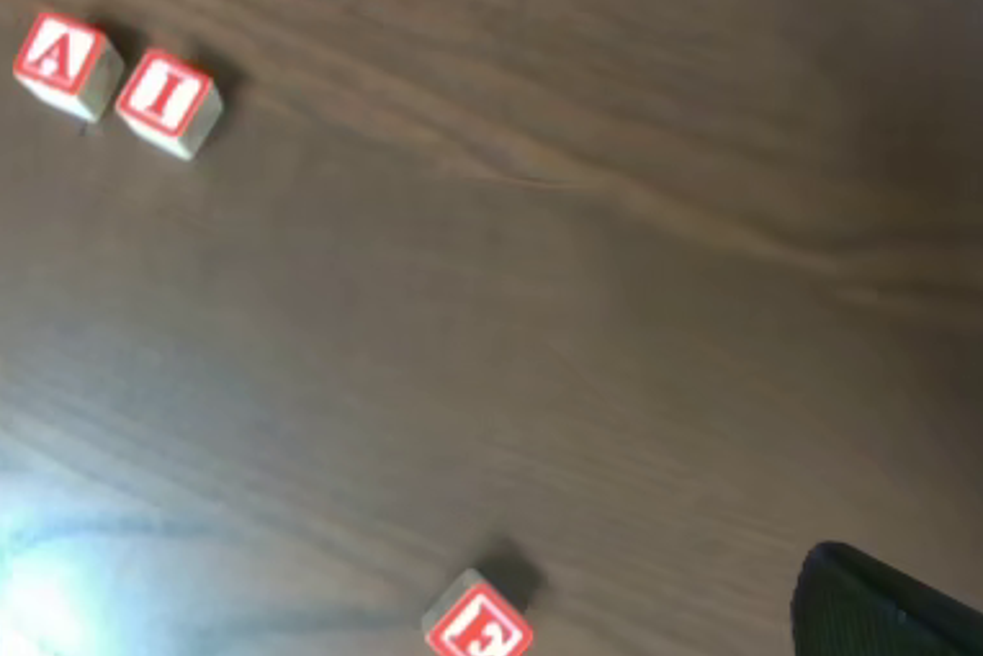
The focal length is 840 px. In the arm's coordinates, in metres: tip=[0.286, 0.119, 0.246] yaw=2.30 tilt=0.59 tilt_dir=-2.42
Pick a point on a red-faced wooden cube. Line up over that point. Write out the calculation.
Red-faced wooden cube: pixel (168, 104)
Spot straight below the gripper: (373, 489)
Offset right in the picture ≈ -0.084 m
Offset up in the picture ≈ 0.155 m
Picture right, in the arm's axes = (cos(yaw), sin(yaw)) = (cos(2.30), sin(2.30)) = (-0.666, 0.746)
Picture up, in the arm's axes = (-sin(yaw), cos(yaw)) = (-0.746, -0.666)
Move = offset right × picture right + offset up × picture up = -0.084 × (-0.666, 0.746) + 0.155 × (-0.746, -0.666) = (-0.060, -0.166) m
Target = tip + move = (0.286, 0.119) + (-0.060, -0.166) = (0.226, -0.047) m
Distance to move = √((-0.060)² + (-0.166)²) = 0.177 m
Lined up already (within 0.02 m)? 0.177 ≥ 0.02, so no
